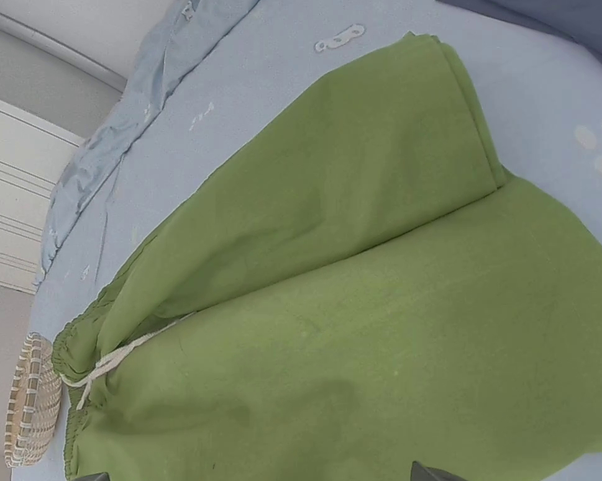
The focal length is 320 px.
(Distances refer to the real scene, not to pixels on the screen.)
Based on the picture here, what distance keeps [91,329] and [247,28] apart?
1.689ft

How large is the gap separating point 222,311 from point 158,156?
412mm

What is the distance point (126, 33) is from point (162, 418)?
178.2 centimetres

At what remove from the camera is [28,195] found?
1.306 metres

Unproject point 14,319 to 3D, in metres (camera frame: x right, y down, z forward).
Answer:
(-2.267, 0.511, 1.885)

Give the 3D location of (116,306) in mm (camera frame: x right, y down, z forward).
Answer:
(-170, 55, 262)

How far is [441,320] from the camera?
5.65 inches

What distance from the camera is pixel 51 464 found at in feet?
1.281

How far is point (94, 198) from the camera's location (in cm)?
76.0

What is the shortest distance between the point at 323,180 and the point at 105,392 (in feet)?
1.049

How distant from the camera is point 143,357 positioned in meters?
0.238

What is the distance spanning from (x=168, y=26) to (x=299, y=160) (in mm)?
732

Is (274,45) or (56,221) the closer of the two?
(274,45)

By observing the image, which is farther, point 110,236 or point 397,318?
point 110,236

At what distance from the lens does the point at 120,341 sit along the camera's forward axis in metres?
0.267

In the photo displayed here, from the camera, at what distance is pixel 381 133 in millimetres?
157

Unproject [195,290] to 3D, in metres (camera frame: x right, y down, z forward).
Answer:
(-0.078, 0.035, 0.228)

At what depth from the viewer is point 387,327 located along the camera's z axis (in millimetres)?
157

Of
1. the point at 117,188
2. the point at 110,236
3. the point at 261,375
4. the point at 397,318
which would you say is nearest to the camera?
the point at 397,318

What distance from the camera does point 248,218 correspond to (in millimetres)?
195

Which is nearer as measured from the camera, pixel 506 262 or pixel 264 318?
pixel 506 262

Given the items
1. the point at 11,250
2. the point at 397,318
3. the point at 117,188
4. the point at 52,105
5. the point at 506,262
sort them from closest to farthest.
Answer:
the point at 506,262 → the point at 397,318 → the point at 117,188 → the point at 52,105 → the point at 11,250

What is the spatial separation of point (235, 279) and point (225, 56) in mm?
446
